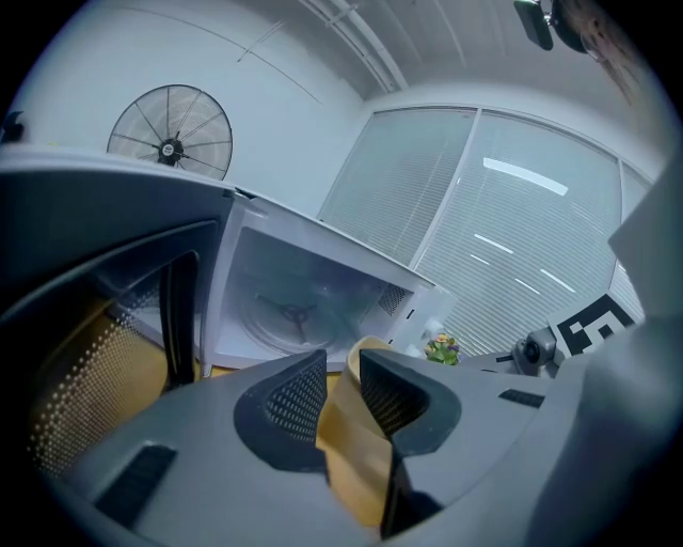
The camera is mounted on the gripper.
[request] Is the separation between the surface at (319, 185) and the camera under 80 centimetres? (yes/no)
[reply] No.
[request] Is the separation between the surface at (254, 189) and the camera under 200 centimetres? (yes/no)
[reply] Yes.
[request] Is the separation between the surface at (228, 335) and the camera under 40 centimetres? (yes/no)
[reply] Yes.
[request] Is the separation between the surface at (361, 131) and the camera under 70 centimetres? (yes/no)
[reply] No.
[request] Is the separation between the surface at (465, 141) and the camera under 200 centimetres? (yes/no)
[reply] Yes.
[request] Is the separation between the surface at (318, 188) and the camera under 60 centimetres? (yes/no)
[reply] No.
